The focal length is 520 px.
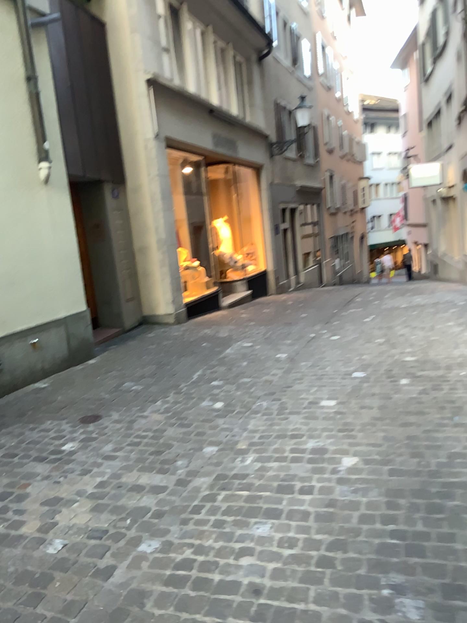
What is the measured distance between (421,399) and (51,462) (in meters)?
2.46

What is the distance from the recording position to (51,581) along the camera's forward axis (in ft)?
6.77

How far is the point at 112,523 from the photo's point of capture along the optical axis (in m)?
2.44

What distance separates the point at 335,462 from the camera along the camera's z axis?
280 cm

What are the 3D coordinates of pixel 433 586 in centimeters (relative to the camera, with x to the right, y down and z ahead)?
(70, 98, 181)

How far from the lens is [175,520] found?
2.41 meters

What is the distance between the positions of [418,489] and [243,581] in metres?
0.98

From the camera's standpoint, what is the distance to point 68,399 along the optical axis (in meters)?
4.29

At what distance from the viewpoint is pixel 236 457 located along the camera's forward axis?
3029 mm

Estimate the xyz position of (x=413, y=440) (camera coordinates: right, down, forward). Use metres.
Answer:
(1.03, 0.77, 2.95)

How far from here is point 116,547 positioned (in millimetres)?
2248

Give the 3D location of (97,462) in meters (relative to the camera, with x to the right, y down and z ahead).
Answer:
(-0.81, 0.94, 3.10)

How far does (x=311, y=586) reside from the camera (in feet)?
6.16

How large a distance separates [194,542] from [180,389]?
2214 mm

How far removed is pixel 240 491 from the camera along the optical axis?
103 inches

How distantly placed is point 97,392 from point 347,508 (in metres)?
2.69

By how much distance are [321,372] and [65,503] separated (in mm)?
2540
